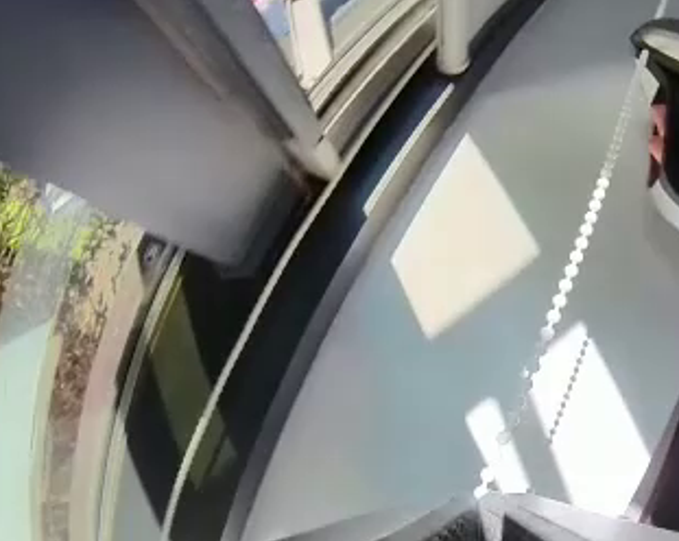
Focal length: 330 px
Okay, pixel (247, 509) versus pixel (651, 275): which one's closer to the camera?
pixel (651, 275)
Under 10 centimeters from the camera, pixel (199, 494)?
no
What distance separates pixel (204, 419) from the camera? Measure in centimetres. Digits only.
21.8
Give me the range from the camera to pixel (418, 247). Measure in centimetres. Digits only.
22.7
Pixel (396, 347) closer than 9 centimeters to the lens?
no
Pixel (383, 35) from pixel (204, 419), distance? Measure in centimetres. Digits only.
27.4
